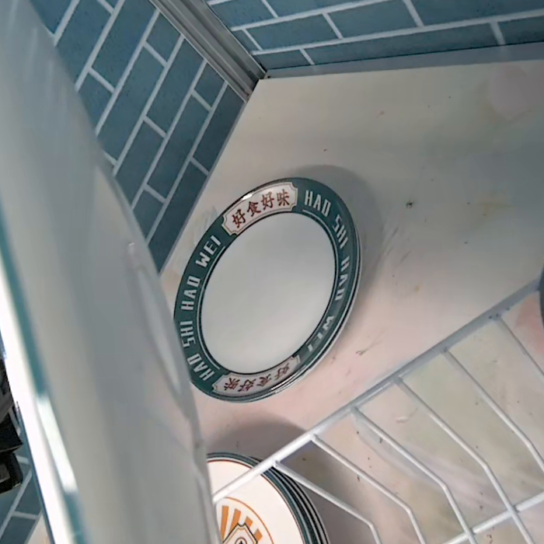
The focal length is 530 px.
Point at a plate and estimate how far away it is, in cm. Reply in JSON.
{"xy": [263, 301], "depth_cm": 49.1}
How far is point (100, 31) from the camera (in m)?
0.57
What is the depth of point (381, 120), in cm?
48.2
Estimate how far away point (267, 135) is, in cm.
58.9
